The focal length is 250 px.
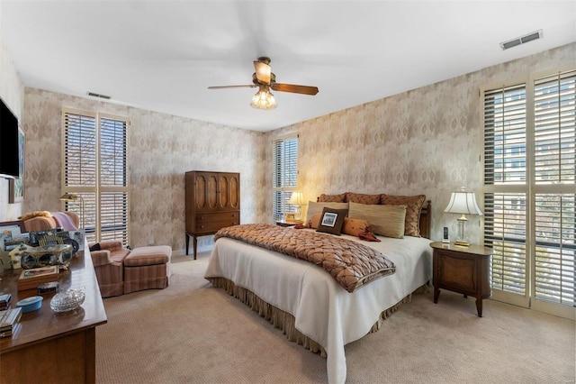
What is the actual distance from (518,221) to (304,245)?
7.99 ft

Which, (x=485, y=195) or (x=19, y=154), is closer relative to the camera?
(x=19, y=154)

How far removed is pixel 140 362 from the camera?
1896 millimetres

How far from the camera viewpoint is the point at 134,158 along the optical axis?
4.42m

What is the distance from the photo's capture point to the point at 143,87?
3.53m

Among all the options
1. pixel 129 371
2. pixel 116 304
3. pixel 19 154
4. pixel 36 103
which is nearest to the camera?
pixel 129 371

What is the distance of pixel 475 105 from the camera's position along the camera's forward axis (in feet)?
10.0

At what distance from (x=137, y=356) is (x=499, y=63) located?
467 centimetres

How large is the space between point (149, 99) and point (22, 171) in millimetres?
1886

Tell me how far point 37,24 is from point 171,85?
137 centimetres

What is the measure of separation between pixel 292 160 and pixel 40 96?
422 cm

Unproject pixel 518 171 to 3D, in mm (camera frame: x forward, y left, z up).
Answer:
(2766, -2555, 224)

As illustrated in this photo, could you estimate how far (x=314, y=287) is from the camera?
196 cm

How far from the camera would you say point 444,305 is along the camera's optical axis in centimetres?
281

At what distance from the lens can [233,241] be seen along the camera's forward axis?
125 inches

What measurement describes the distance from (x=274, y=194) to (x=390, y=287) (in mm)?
3915

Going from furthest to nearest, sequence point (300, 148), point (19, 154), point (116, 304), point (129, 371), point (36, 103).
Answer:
1. point (300, 148)
2. point (36, 103)
3. point (116, 304)
4. point (19, 154)
5. point (129, 371)

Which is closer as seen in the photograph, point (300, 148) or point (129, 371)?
point (129, 371)

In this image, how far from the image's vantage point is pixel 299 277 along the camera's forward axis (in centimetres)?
213

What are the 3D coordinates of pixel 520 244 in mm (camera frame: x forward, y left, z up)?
(2748, -2558, -579)

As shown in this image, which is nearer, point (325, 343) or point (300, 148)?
point (325, 343)

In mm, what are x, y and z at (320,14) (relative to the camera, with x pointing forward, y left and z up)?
(2068, -272, 1464)

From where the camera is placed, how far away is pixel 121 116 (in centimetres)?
426
